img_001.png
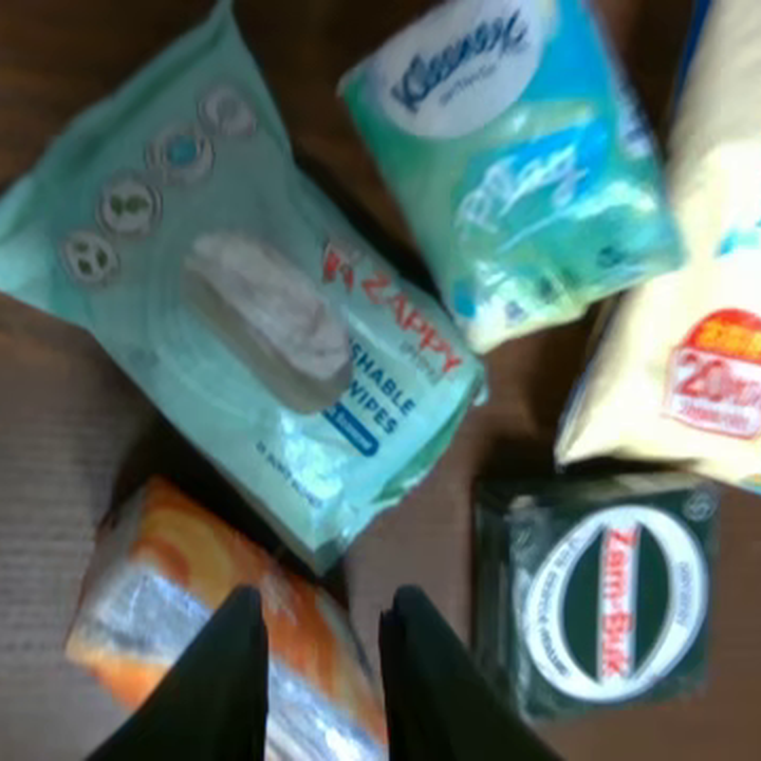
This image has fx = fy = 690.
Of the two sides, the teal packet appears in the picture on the left.
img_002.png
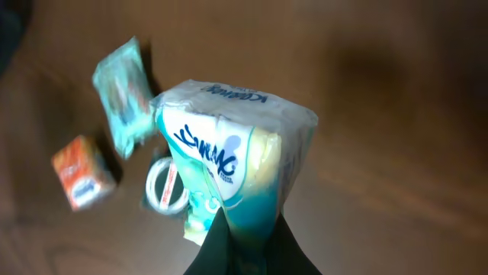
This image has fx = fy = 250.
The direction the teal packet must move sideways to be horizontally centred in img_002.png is right.
